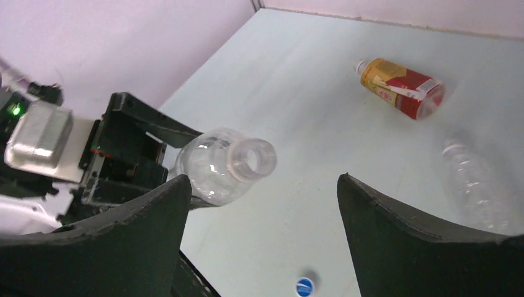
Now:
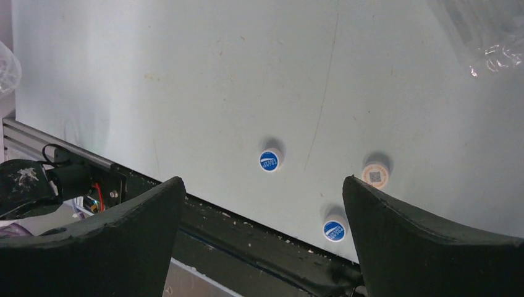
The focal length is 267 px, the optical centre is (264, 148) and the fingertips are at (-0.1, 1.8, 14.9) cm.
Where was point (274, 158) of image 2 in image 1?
[309, 287]
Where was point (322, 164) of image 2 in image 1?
out of view
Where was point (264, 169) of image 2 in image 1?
[297, 293]
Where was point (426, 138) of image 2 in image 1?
out of view
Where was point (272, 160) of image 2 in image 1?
[308, 288]
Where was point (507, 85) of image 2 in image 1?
out of view
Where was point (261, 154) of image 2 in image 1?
[298, 279]
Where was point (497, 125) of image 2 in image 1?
out of view
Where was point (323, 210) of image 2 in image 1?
out of view
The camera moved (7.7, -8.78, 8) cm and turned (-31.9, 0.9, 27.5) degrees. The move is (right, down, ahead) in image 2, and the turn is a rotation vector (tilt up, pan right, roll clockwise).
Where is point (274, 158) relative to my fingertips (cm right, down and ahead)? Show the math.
In image 1: (309, 287)
Lens distortion: small
With the camera's turn undone = (309, 287) rotated by (31.9, -0.9, -27.5) degrees = (321, 101)
Disparity in y = 101 - 158 = -57 px
Pixels from centre = 101 - 148 = -47 px
Depth = (focal length * move down - pixels from centre * move ahead) / disparity = (267 * (-8.78) - (-47) * 8) / (-57) = (-2344.26 - (-376)) / (-57) = -1968.26 / (-57) = 34.5 cm
Right of the camera = (x - centre x) * depth / focal length = (274 - 264) * 34.5 / 267 = 1.3 cm
Down from the camera = (y - centre y) * depth / focal length = (158 - 148) * 34.5 / 267 = 1.3 cm
Offset = (right, down, depth) - fingertips = (1.3, 1.3, 34.5) - (-0.1, 1.8, 14.9) = (1.4, -0.5, 19.6) cm
Between the fingers? no
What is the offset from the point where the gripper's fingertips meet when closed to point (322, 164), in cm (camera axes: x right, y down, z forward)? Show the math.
In image 1: out of view, so can't triangulate
Depth by eye ≈ 33.0 cm
Right of the camera = (x - centre x) * depth / focal length = (322 - 264) * 33.0 / 267 = 7.2 cm
Down from the camera = (y - centre y) * depth / focal length = (164 - 148) * 33.0 / 267 = 2.0 cm
Offset = (right, down, depth) - fingertips = (7.2, 2.0, 33.0) - (-0.1, 1.8, 14.9) = (7.3, 0.2, 18.1) cm
Between the fingers? no
